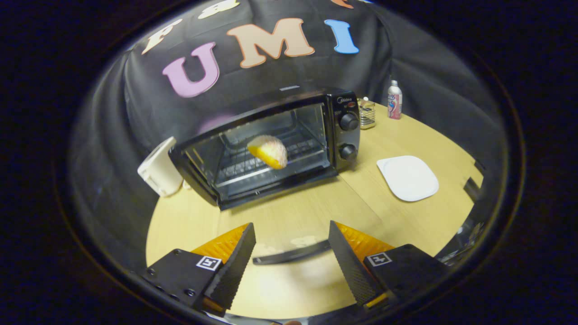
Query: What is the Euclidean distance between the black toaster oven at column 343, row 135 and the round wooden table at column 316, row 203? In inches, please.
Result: 5.9 inches
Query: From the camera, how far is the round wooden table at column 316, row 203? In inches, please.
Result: 10.5 inches
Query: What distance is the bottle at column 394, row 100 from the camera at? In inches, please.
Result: 15.3 inches
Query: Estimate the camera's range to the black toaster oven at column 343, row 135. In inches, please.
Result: 9.5 inches
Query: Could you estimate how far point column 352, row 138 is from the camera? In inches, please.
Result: 9.8 inches
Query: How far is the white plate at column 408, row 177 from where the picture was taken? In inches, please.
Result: 9.7 inches
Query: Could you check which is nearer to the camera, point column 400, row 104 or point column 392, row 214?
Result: Point column 392, row 214
